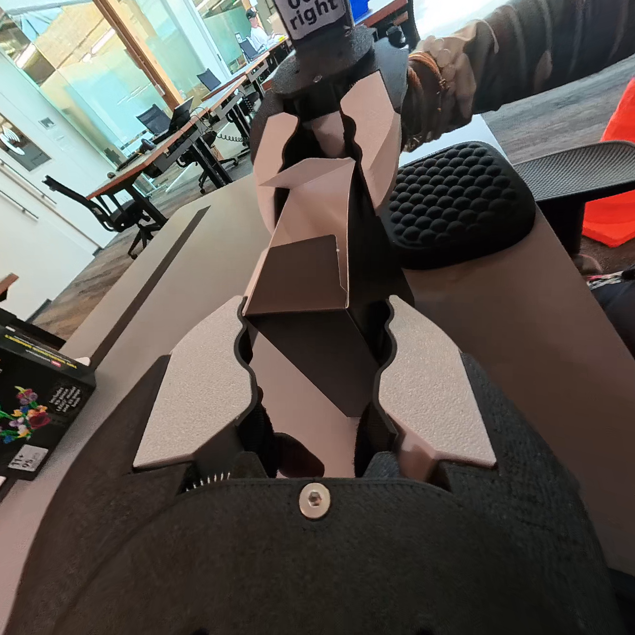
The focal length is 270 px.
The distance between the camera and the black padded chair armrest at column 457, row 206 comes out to twenty-four centimetres.
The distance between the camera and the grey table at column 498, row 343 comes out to seventeen centimetres.
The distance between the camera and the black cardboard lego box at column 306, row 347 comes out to twelve centimetres.
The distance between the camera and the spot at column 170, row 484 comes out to six centimetres.
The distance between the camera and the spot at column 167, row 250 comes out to sixty-one centimetres.
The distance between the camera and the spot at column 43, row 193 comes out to three hundred seventy-seven centimetres.
